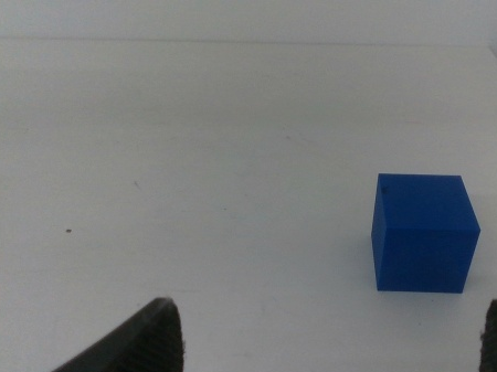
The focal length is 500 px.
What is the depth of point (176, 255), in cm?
32.6
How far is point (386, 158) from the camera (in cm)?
42.0
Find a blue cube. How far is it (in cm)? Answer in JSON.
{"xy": [422, 231], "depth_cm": 27.2}
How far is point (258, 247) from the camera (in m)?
0.33
